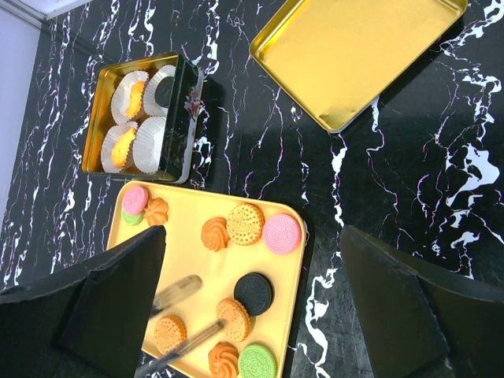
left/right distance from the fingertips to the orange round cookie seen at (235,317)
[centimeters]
Left 1.9 centimeters
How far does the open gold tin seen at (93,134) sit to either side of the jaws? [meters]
Left 0.248 meters
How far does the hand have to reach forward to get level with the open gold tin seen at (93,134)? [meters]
About 0.295 meters
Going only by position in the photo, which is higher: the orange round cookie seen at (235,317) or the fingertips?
The fingertips
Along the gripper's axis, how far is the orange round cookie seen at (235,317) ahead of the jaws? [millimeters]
About 30 millimeters
